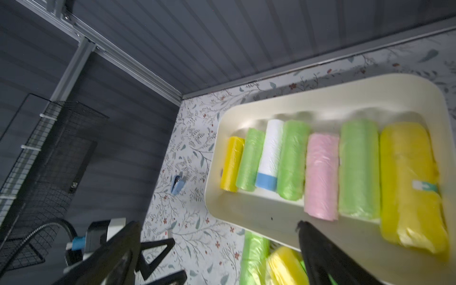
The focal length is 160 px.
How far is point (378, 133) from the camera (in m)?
0.259
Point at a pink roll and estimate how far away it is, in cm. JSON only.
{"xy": [322, 161], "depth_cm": 27.4}
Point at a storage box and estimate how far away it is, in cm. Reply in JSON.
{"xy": [390, 98], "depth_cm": 25.4}
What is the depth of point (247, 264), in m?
0.299
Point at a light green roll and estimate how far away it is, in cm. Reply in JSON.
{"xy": [296, 130], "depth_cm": 31.2}
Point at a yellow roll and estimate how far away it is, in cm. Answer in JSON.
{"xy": [235, 150], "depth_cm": 40.4}
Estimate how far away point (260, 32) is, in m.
0.390
